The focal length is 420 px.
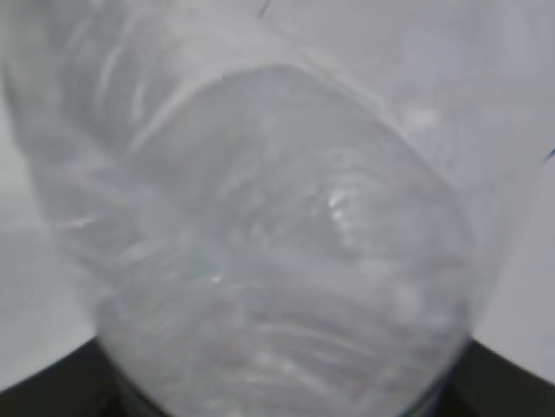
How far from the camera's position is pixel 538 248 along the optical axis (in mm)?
384

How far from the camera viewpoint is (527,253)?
0.388m

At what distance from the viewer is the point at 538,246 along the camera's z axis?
0.383 meters

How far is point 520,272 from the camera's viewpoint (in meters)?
0.394

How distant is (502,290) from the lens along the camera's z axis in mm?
402

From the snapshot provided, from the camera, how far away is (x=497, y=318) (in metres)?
0.407
